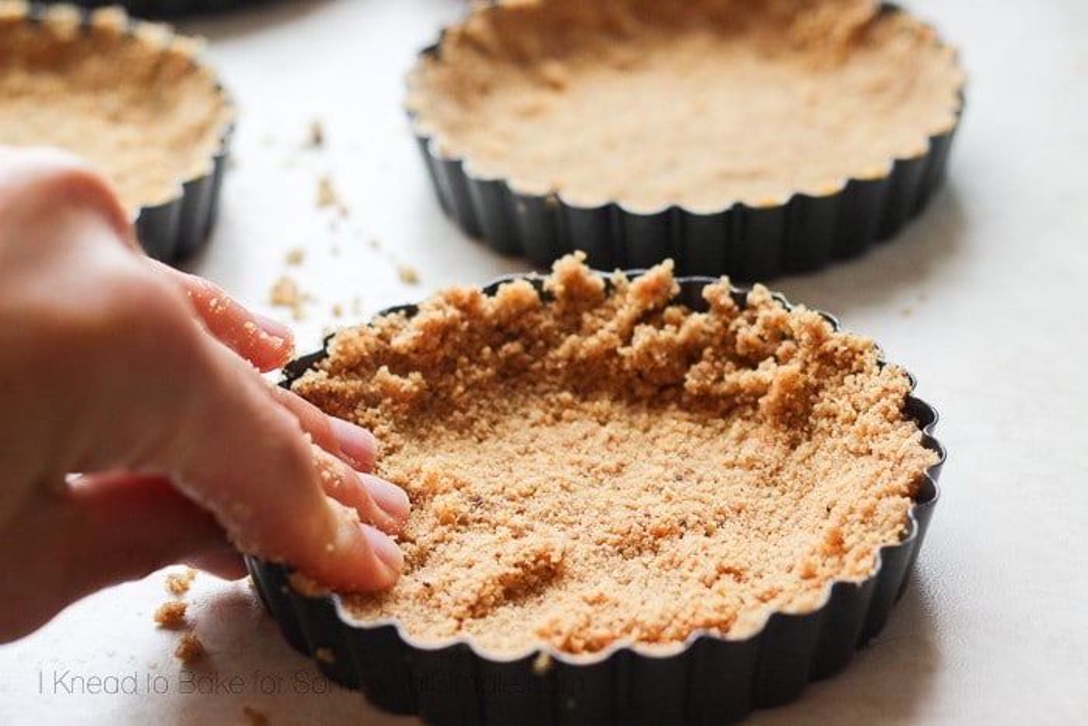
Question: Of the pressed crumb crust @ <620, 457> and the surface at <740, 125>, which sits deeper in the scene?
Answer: the surface at <740, 125>

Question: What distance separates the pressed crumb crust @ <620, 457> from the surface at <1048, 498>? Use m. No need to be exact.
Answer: 0.07 meters

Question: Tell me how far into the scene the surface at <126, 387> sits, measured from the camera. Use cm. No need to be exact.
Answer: 26 centimeters

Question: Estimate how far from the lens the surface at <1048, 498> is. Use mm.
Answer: 336 millimeters

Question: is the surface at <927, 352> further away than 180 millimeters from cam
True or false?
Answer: true

